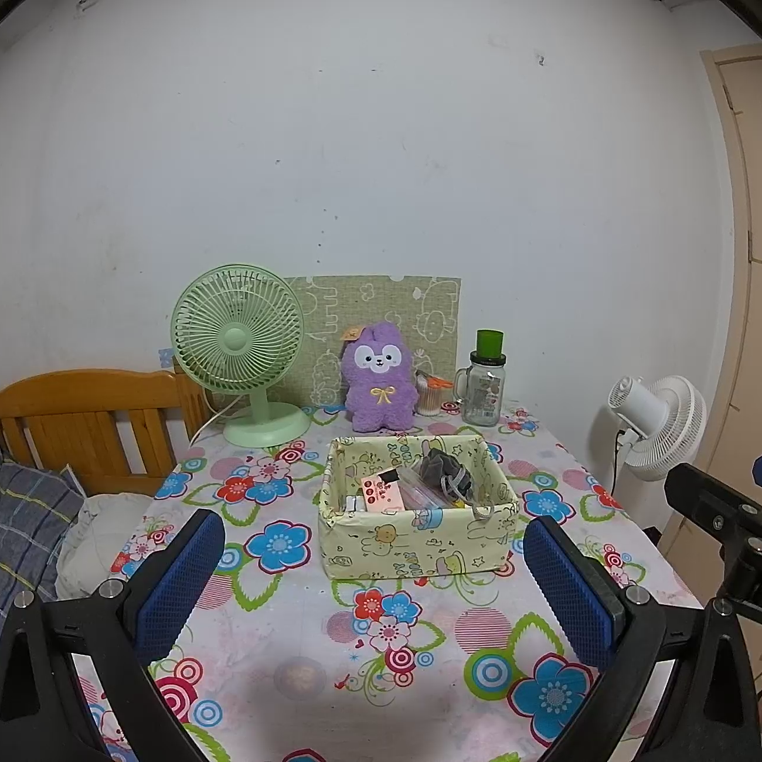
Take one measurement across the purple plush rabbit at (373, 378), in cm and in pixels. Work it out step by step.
Actual span ≈ 12.9 cm
Edge pixels: (345, 381), (412, 374)
Apparent span = √((412 − 345)² + (381 − 374)²) = 67 px
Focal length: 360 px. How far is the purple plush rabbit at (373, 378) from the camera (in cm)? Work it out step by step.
Depth = focal length × actual span / apparent span = 360 × 12.9 / 67 = 69.3 cm
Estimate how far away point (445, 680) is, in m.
0.244
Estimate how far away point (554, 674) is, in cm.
22.9
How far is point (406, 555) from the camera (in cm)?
33.6
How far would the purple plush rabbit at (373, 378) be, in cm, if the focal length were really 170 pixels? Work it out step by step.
Depth = focal length × actual span / apparent span = 170 × 12.9 / 67 = 32.7 cm
